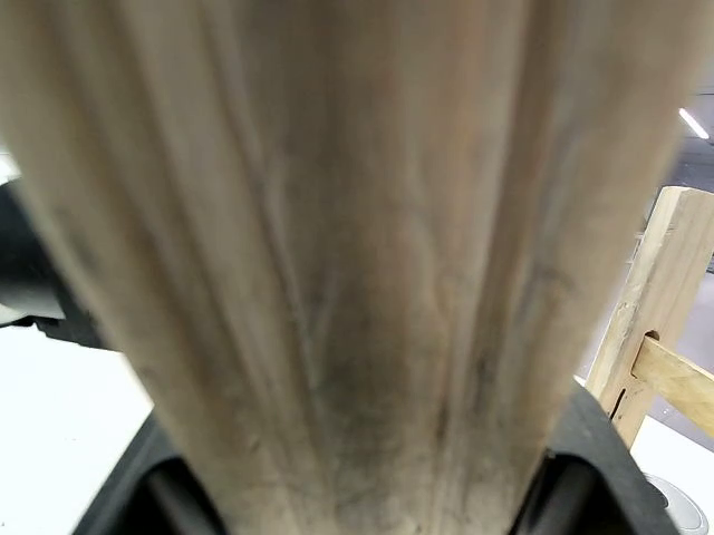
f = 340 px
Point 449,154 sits 6 cm from the camera.
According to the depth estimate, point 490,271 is 7 cm from the camera.
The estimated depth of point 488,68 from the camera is 6 cm.
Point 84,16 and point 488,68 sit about 8 cm from each other.
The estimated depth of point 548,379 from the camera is 6 cm.
